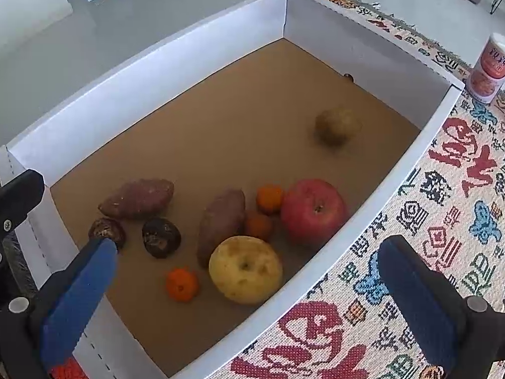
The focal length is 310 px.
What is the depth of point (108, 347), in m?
0.19
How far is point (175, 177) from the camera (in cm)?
35.7
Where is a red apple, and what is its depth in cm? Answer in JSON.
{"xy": [314, 209], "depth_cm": 27.5}
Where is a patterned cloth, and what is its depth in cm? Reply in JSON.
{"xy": [339, 375], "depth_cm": 23.2}
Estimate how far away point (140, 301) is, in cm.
27.3
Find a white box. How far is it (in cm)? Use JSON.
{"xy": [409, 82], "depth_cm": 36.4}
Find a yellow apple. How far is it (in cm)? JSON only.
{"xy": [244, 268], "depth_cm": 24.9}
